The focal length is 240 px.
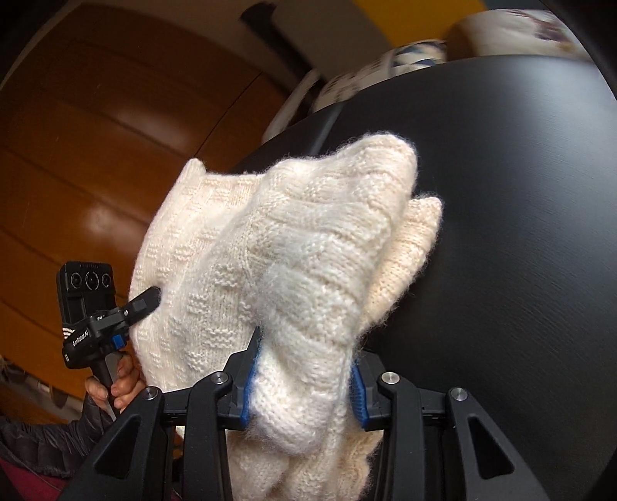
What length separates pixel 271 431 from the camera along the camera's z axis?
74mm

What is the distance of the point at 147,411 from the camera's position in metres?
0.051

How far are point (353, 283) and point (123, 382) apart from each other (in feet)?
0.921

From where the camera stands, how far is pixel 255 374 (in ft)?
0.279

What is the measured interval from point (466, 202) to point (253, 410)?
177mm

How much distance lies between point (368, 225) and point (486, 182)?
0.387 ft

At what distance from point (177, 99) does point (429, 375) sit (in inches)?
53.83

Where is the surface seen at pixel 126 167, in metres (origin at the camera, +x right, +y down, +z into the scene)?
(-0.820, -0.456, 0.810)

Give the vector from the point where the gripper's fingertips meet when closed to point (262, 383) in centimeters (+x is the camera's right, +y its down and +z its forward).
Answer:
(-1.6, 0.8, -4.7)

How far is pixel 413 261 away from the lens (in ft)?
0.371

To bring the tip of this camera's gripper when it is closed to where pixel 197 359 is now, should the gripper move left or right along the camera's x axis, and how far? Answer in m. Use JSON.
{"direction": "left", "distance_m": 0.070}

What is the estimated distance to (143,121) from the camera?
79.8 centimetres

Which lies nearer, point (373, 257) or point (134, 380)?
point (373, 257)

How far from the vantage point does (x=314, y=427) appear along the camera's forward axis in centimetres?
7.4

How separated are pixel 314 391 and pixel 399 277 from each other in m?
0.067

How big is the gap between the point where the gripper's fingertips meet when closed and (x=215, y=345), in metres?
0.055

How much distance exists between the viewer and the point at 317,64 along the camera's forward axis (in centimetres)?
72.5

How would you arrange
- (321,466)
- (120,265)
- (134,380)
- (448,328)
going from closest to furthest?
1. (321,466)
2. (448,328)
3. (134,380)
4. (120,265)

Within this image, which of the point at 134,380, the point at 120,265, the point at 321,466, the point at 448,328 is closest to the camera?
the point at 321,466

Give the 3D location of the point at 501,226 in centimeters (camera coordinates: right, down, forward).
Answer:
(12.5, -2.4, 10.9)

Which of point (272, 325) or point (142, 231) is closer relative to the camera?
point (272, 325)

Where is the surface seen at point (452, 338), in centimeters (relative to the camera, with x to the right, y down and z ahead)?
(8.6, 4.2, 11.3)

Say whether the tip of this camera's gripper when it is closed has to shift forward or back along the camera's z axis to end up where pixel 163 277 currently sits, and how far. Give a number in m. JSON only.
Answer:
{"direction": "forward", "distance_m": 0.053}

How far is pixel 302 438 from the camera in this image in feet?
0.239

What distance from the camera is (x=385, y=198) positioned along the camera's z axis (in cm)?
9.6

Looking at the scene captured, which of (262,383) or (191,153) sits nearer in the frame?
(262,383)
